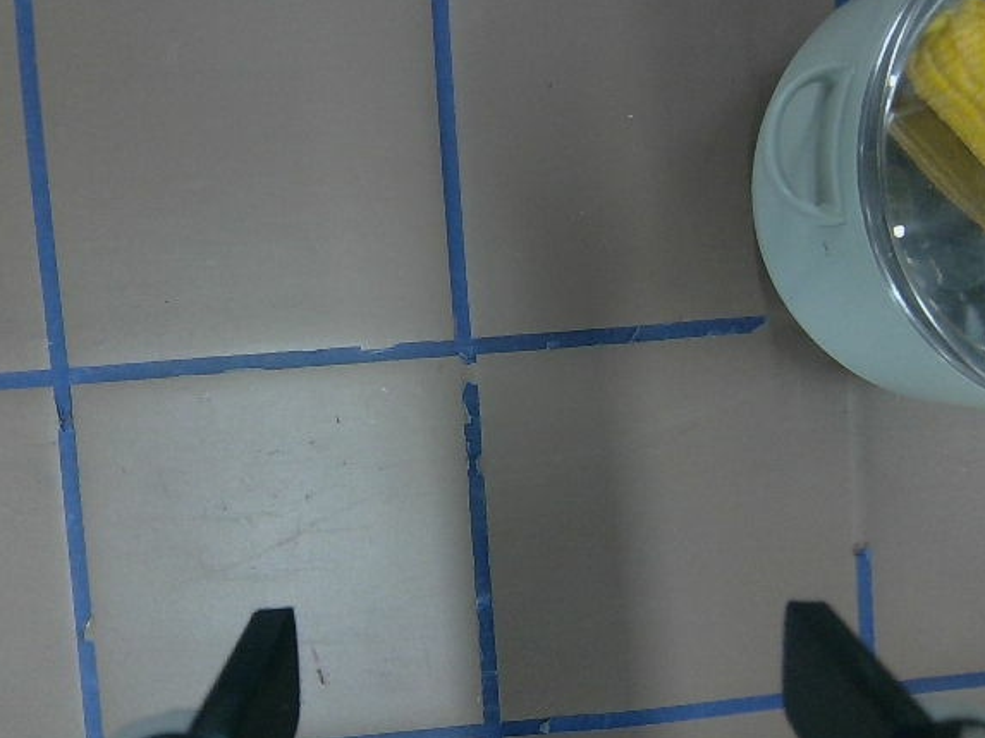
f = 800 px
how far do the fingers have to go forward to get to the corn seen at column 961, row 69 around 255 mm
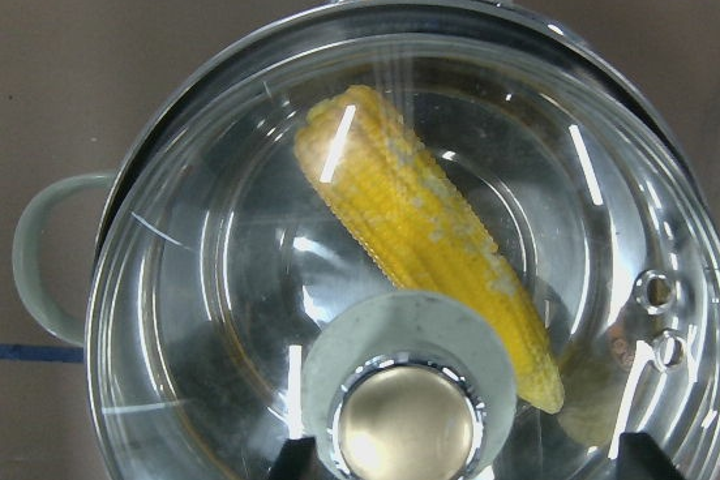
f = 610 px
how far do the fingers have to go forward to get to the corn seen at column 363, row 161 around 103 mm
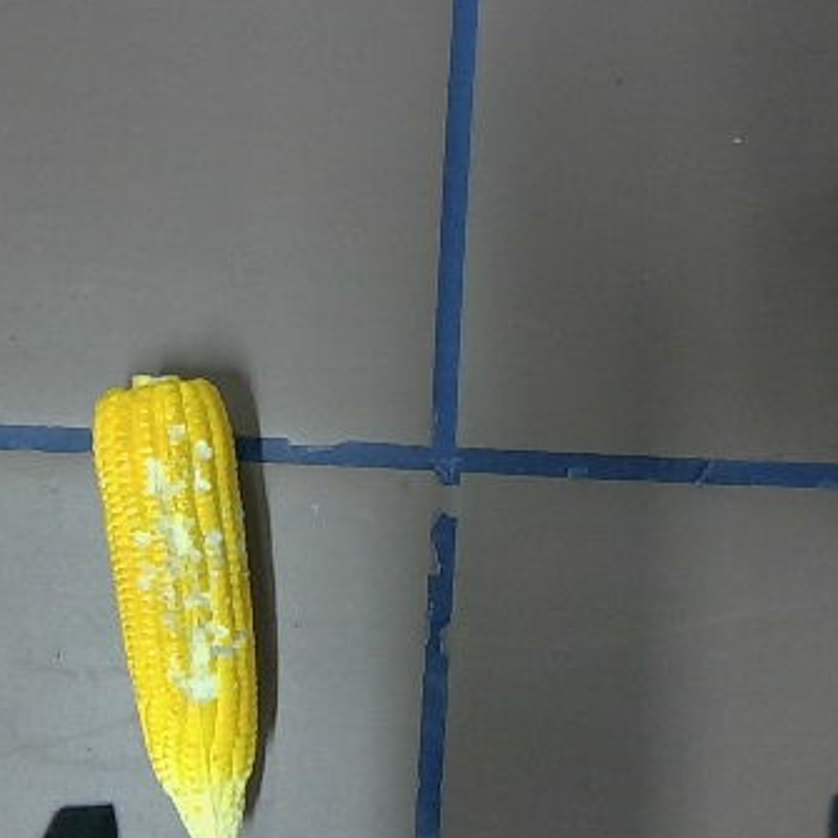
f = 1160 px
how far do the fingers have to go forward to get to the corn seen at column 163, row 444 around 259 mm
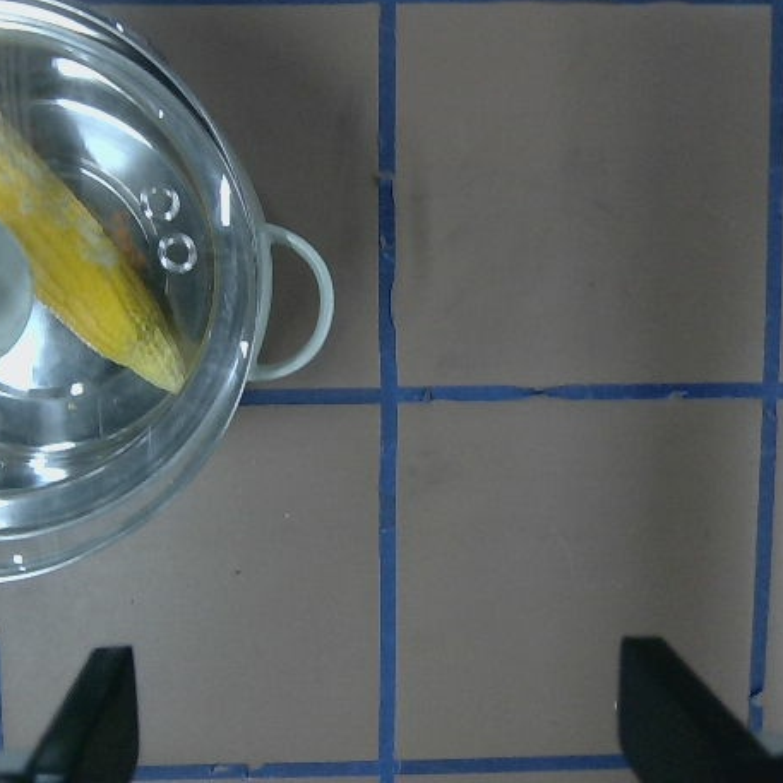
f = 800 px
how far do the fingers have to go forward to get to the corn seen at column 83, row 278 around 232 mm
